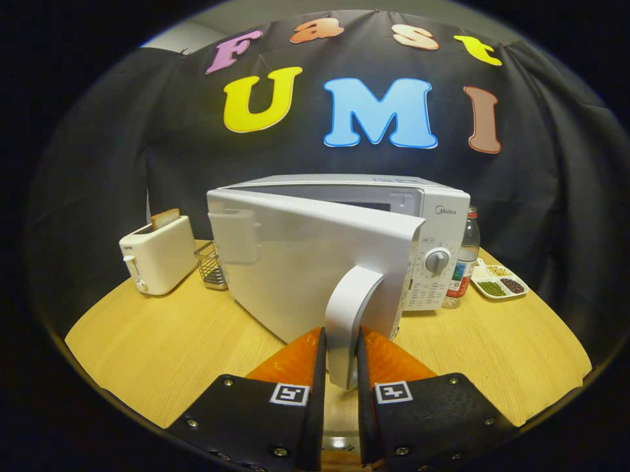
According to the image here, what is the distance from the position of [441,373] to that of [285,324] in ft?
0.78

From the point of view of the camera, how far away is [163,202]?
0.79 meters

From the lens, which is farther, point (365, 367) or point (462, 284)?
point (462, 284)

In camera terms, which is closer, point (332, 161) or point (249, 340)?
point (249, 340)

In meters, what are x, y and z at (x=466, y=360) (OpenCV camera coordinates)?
(0.221, 0.218, 0.209)

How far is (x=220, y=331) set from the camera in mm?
325

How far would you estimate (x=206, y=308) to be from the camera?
39.1 cm

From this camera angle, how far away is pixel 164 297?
420mm

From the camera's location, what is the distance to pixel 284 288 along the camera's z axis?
21.0 cm

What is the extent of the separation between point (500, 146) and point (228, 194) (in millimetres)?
791

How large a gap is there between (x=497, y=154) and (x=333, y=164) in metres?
0.56

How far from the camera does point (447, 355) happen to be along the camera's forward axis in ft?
0.76

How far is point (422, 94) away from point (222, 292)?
856mm

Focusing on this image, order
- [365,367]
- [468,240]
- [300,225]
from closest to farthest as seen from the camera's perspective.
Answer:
[365,367] → [300,225] → [468,240]

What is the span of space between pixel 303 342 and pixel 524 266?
2.873ft

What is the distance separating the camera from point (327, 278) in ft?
0.52

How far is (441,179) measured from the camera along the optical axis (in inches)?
22.12

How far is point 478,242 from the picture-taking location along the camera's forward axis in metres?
0.29

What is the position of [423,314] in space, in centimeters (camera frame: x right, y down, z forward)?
(19.6, 16.5, 33.4)

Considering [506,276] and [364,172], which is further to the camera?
[364,172]

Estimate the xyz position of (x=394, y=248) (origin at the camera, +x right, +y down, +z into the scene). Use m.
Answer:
(0.045, 0.008, 0.115)

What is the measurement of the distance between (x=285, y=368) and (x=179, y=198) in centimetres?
93.0

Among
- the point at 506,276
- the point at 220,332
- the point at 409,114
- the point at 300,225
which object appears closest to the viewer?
the point at 300,225
